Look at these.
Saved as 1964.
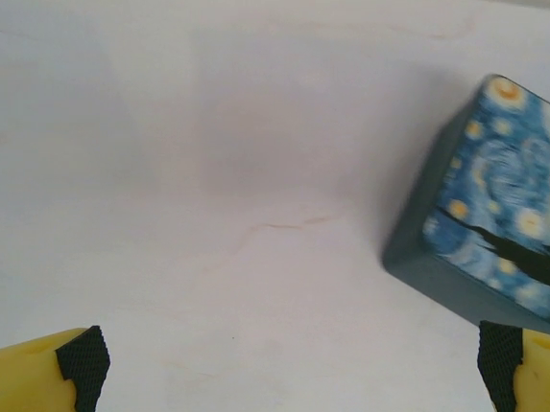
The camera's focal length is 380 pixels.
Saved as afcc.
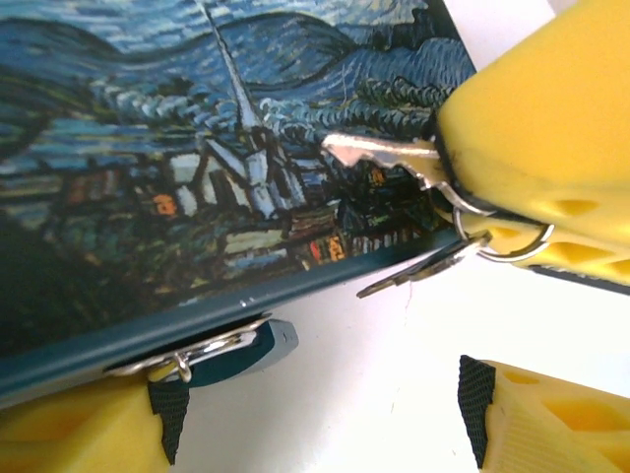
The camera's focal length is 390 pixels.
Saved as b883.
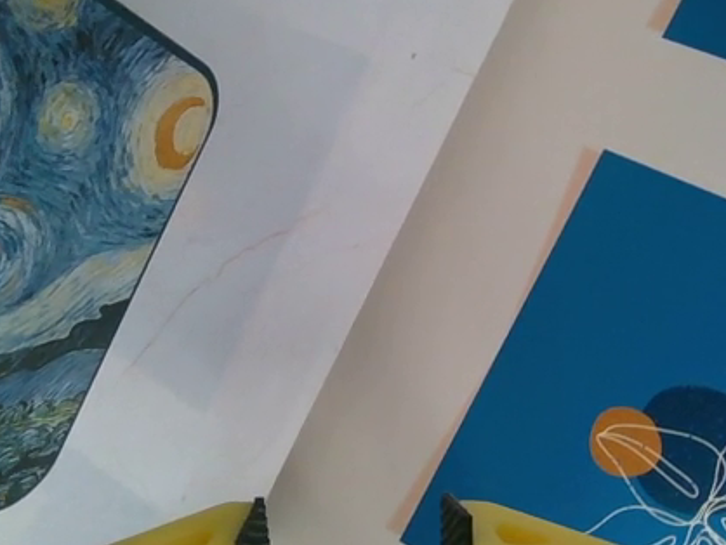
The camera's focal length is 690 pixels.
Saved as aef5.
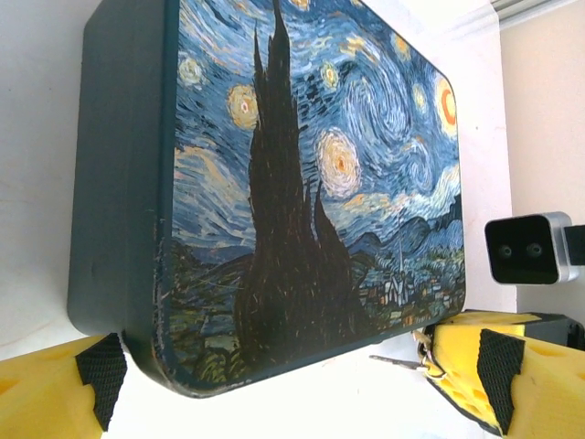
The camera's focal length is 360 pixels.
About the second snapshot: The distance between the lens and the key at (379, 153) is 5.7 centimeters.
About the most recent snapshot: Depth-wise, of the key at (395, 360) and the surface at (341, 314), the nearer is the surface at (341, 314).
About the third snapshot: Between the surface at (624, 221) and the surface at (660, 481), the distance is 23.0 centimeters.
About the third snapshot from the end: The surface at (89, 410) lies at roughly 6.9 centimeters from the camera.
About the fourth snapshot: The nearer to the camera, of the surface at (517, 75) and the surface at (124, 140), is the surface at (124, 140).
